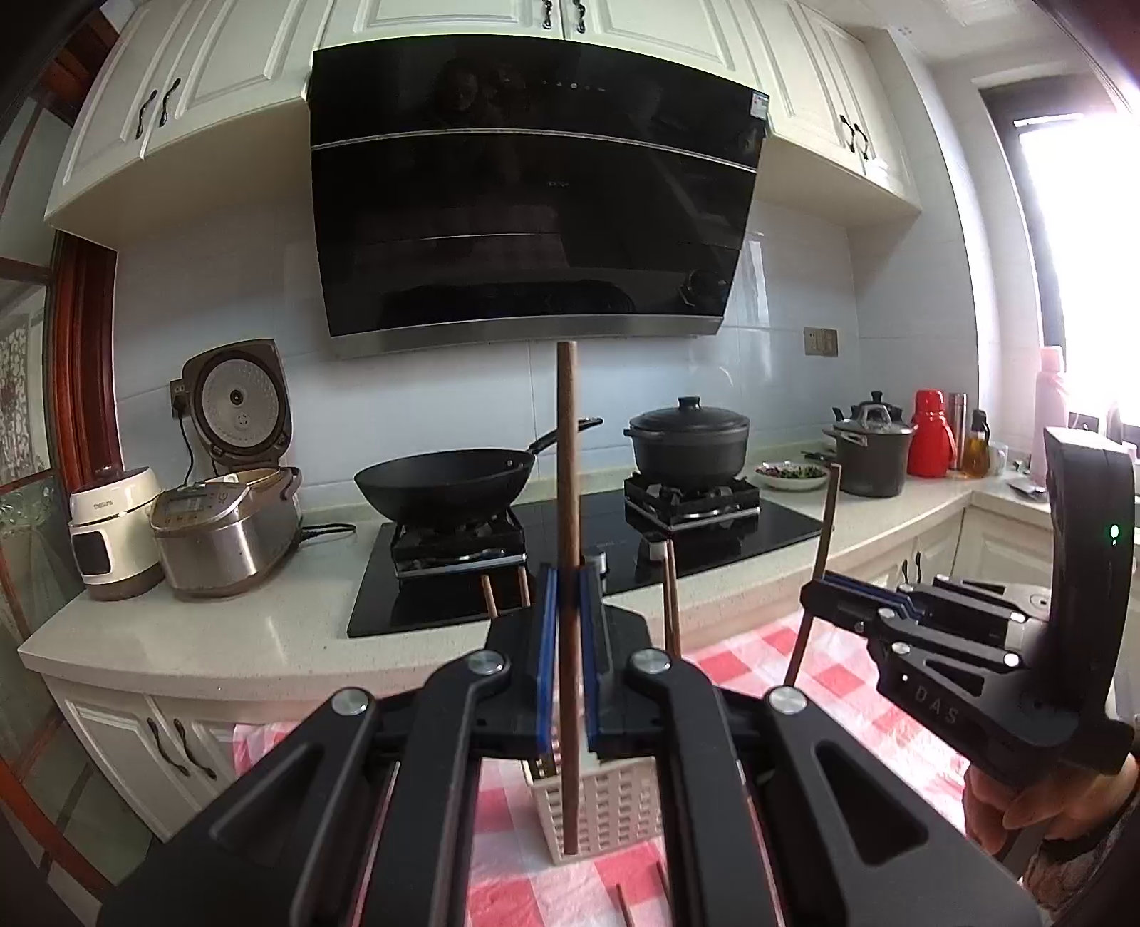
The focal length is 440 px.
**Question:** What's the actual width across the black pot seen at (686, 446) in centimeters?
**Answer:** approx. 22.5cm

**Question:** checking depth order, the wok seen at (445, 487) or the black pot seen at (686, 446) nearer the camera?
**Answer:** the wok

